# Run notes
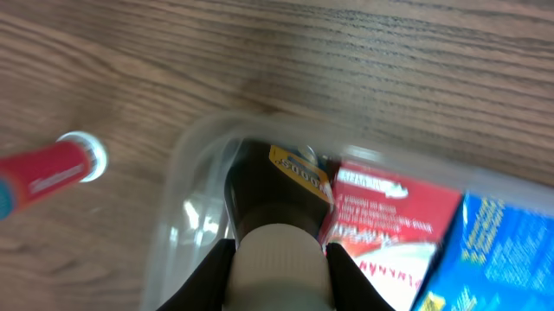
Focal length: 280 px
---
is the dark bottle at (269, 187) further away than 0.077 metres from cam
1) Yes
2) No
1)
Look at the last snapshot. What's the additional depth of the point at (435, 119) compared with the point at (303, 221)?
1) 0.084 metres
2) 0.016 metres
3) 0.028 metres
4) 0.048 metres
1)
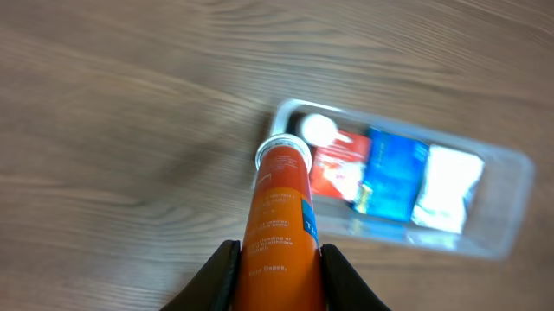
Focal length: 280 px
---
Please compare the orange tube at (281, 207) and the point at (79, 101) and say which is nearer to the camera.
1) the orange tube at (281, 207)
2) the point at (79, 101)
1)
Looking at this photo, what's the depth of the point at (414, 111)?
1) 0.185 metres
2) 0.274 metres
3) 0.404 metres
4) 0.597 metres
3)
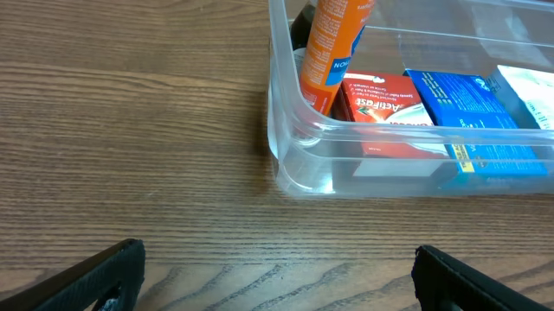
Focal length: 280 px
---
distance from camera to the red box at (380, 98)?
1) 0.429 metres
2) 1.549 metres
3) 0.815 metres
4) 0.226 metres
4)
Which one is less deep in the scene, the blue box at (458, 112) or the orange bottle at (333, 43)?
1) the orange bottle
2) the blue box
1)
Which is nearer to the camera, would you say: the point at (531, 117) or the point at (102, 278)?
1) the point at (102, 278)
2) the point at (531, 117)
1)
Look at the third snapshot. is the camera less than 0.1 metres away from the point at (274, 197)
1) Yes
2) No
2)
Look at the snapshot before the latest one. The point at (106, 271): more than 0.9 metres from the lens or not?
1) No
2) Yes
1)
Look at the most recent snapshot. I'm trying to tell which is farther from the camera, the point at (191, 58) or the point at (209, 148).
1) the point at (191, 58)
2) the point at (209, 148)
1)
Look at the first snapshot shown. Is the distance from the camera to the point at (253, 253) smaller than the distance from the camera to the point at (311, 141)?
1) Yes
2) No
1)
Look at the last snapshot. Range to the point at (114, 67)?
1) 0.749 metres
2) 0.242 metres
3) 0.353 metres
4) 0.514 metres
2)
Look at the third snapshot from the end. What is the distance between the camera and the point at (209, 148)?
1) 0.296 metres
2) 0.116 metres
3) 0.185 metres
3)
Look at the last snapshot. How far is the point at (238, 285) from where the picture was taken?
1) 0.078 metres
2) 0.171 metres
2)
